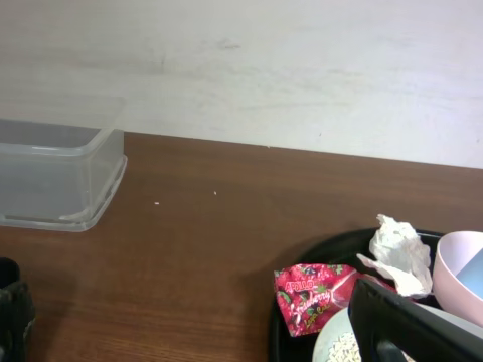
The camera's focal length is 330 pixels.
- remaining fingertip advance to the red wrapper in inches? No need to be exact.
- 6 inches.
- If the gripper were to line up with the red wrapper, would it shift left or right?
- Right.
